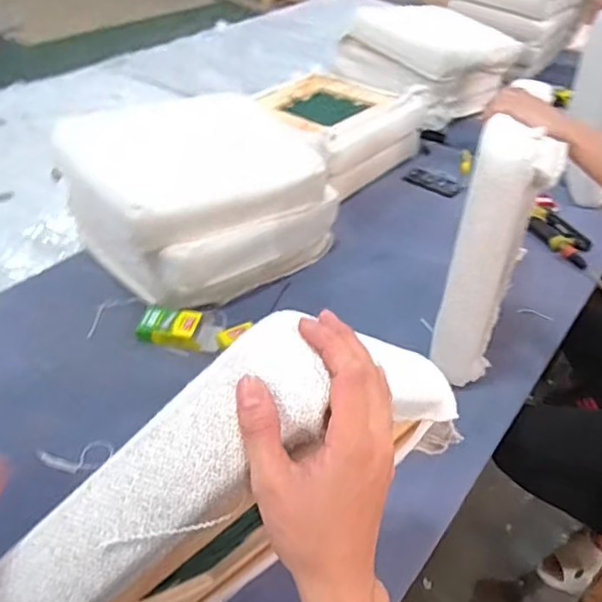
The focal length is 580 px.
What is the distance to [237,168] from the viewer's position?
1147 mm

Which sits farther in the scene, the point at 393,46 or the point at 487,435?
the point at 393,46

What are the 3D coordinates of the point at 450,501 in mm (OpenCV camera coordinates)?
(242, 324, 904)

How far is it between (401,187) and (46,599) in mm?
1471

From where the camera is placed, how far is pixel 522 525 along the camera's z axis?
63.90 inches

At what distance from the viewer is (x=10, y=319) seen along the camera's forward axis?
3.725 feet

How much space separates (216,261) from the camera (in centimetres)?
115.9

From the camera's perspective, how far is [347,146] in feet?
4.85

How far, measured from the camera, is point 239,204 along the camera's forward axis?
1.14 metres

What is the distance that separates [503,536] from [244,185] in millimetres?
1225

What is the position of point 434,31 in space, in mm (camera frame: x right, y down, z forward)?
(422, -826, 1891)

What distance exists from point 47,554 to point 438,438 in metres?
0.43

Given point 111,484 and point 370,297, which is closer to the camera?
point 111,484

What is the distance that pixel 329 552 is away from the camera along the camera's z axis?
30.5cm

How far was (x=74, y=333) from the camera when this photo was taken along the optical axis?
44.43 inches

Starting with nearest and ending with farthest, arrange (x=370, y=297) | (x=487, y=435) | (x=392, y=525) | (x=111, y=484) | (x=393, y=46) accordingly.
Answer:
(x=111, y=484) → (x=392, y=525) → (x=487, y=435) → (x=370, y=297) → (x=393, y=46)

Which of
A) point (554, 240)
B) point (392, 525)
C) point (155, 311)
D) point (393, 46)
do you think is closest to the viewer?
point (392, 525)

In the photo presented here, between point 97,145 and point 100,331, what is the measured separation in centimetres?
33.7

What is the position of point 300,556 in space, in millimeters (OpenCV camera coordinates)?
(0, 140, 307)

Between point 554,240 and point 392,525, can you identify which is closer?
point 392,525

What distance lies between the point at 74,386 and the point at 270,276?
0.46 m

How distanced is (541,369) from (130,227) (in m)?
0.83

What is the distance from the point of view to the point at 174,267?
1132mm
